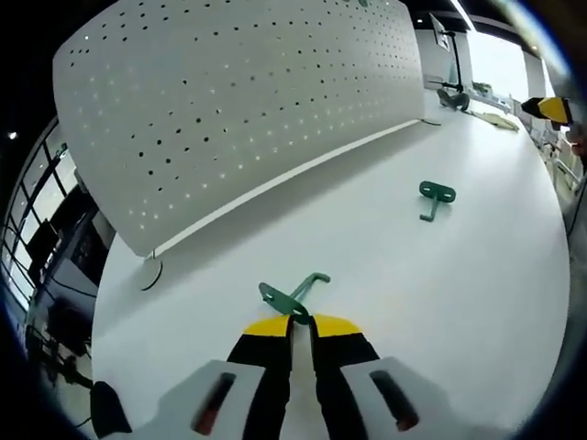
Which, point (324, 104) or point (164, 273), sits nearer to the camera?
point (164, 273)

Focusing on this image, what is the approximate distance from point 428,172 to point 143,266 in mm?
427

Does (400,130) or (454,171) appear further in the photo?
(400,130)

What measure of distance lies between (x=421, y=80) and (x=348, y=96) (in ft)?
1.030

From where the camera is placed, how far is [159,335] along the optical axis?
0.129 metres

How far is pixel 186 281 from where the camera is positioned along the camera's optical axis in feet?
0.576

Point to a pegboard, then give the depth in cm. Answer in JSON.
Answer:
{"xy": [248, 110], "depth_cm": 20.2}

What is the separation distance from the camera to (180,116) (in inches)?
6.39

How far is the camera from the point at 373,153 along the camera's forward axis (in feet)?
0.951

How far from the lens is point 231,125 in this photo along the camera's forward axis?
20.1cm

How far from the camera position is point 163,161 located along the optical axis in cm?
17.6

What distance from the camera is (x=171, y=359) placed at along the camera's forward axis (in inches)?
4.34

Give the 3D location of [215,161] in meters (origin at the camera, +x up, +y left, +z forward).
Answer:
(0.077, 0.101, 0.214)

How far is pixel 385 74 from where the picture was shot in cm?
27.3

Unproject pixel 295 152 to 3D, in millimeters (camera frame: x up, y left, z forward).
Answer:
(104, 3, 268)

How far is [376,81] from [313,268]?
356 mm

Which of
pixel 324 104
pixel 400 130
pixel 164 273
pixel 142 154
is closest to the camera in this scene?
pixel 142 154

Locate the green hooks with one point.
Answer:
(293, 297)

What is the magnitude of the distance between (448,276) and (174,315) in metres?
0.246

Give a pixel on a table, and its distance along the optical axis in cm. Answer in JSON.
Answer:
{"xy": [440, 302], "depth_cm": 10.4}
